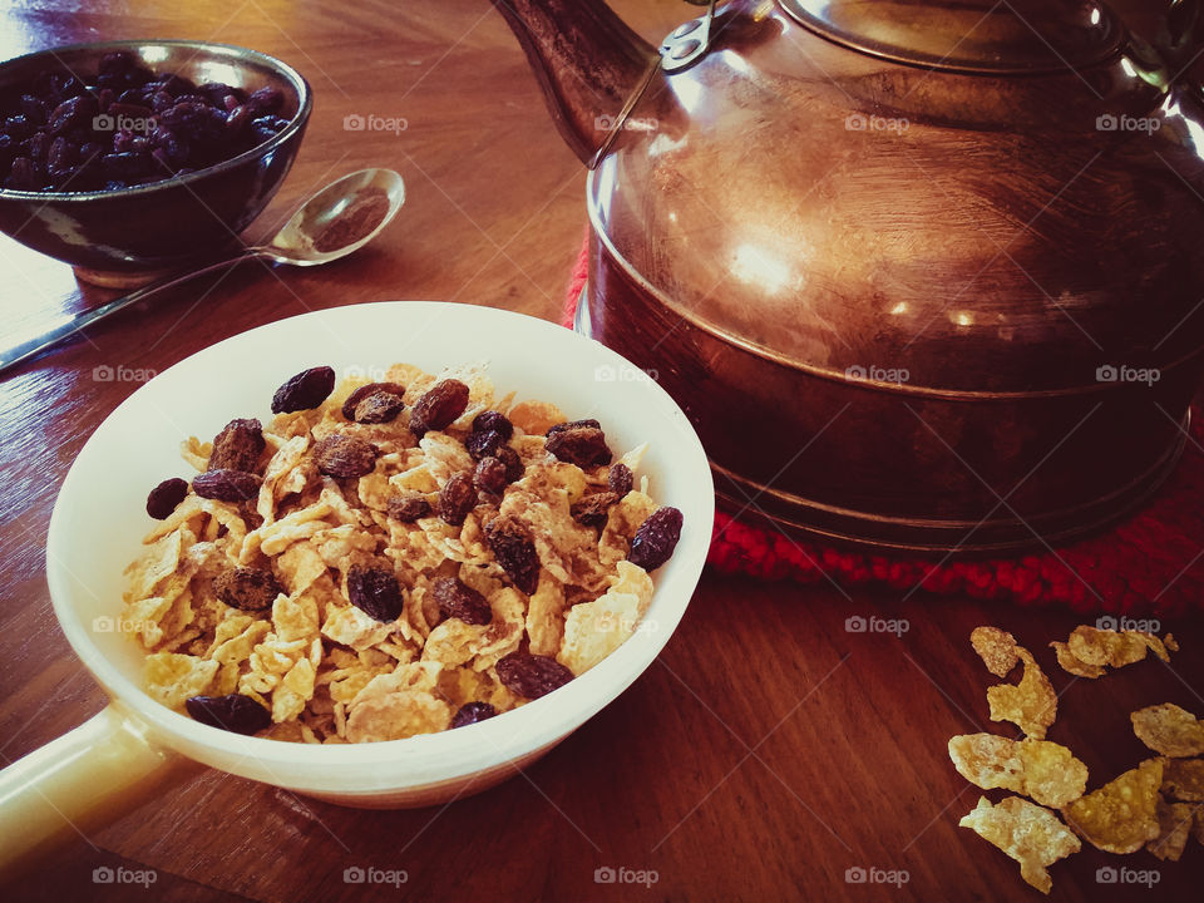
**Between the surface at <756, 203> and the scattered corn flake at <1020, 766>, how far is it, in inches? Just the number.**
5

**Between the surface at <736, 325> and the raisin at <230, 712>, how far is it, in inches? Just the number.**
5

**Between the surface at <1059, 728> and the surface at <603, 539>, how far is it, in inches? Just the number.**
4

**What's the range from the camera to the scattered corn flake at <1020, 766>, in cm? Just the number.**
22

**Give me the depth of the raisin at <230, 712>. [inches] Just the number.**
7

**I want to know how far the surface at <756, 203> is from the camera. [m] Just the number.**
0.23

